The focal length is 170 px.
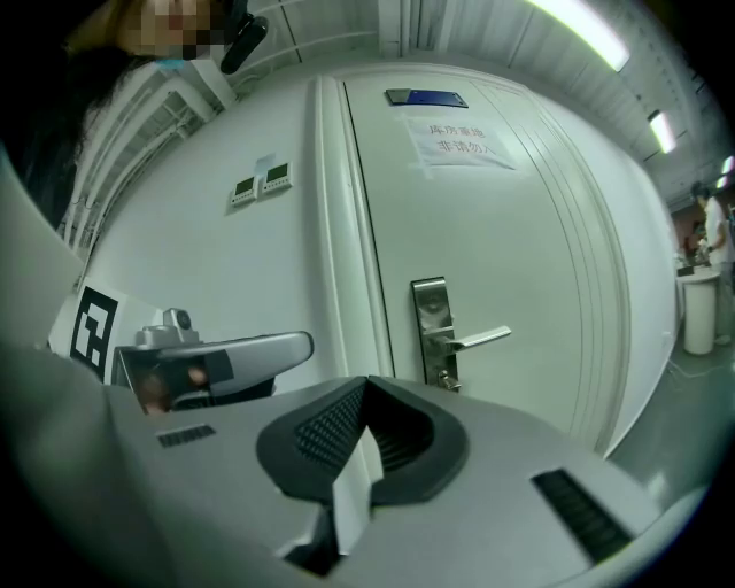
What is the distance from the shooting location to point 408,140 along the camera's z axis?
0.370 meters

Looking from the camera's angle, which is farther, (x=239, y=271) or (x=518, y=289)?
(x=239, y=271)

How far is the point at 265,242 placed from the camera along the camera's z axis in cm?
37.0

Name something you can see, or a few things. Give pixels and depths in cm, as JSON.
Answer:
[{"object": "plate", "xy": [433, 326], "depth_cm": 31.8}]

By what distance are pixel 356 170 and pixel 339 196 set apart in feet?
0.314

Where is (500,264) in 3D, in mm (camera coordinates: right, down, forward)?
(292, -60, 328)

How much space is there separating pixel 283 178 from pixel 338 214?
0.205 meters

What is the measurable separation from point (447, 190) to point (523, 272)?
262mm

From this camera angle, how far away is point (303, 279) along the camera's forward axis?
1.162 ft

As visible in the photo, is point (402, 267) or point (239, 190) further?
point (239, 190)

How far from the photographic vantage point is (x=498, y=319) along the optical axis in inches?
12.50

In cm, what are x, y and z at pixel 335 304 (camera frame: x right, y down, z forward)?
(-6.1, 2.4, 32.1)

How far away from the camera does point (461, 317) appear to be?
0.324m

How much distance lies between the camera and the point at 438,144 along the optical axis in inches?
14.31

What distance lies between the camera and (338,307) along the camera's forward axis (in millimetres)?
322

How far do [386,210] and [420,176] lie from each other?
0.427 feet

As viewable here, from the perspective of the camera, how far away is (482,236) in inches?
13.24
